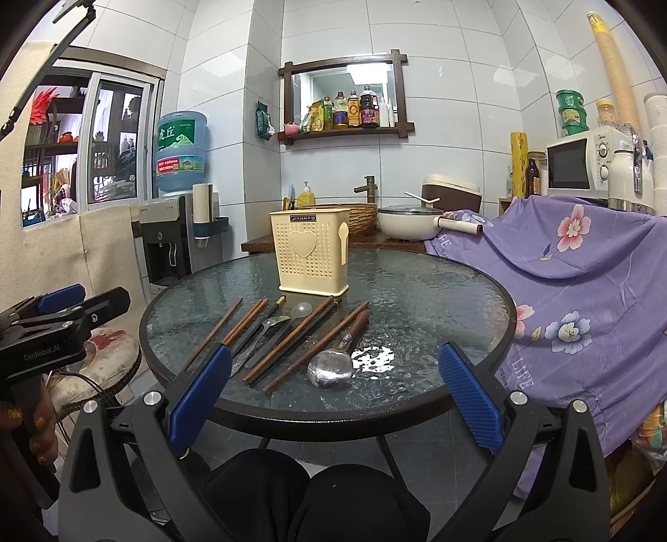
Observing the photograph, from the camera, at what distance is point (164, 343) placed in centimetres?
30.4

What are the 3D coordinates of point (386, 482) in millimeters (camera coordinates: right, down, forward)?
(73, 291, 254)

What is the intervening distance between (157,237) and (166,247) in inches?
2.58

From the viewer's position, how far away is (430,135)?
47.36 inches

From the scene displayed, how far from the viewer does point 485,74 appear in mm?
982

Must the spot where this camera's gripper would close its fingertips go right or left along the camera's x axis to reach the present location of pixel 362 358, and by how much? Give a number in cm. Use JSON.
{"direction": "right", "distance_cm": 3.2}

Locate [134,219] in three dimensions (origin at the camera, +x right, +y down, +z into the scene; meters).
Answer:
(-0.973, -0.244, 0.957)

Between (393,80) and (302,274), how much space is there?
132.9 centimetres

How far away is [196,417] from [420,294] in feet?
1.479

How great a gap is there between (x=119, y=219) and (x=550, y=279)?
1.684 meters

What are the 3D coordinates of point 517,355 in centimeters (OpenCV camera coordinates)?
(49.7, 23.3, 53.5)

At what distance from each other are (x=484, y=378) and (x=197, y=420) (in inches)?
4.07

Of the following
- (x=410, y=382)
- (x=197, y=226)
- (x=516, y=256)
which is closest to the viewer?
(x=410, y=382)

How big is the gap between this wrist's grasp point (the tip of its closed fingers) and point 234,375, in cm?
18.5

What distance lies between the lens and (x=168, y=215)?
915 mm

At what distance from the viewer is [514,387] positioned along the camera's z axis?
19.78 inches

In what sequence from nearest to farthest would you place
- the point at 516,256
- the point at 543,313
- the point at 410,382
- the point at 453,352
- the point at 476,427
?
the point at 476,427
the point at 453,352
the point at 410,382
the point at 543,313
the point at 516,256

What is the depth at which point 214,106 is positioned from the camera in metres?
1.030

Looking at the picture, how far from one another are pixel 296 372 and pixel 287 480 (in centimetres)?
18.5

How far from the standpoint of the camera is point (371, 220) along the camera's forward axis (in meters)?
1.110

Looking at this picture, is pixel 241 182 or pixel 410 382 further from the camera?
pixel 241 182

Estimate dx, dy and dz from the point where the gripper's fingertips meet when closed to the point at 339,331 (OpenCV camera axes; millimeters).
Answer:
(7, 48, 215)

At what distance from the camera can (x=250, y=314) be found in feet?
1.284

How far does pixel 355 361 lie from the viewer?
0.921 feet

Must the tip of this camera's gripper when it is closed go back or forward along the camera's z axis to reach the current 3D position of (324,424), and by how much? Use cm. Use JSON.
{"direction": "forward", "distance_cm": 5.9}

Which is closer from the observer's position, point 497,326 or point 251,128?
point 497,326

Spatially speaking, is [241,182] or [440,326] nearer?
[440,326]
